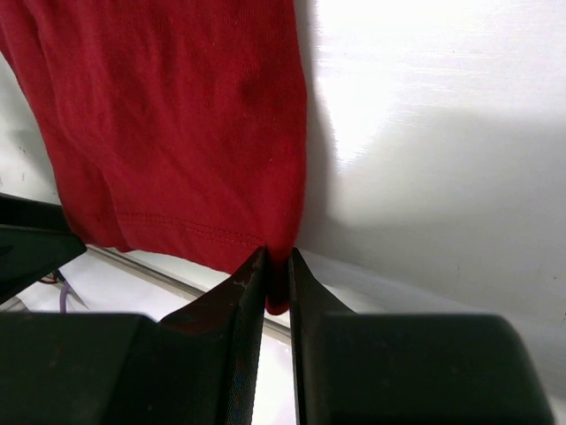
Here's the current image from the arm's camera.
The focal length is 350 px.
- How do point 49,187 and point 181,136 compare, which is closer to the camera?
- point 181,136
- Seen from the camera, which is farther off, point 171,250 or point 516,170?
- point 171,250
- Given point 0,243 and point 381,218, return the one farther from the camera.
- point 0,243
- distance camera point 192,268
[millimetres]
- 221 mm
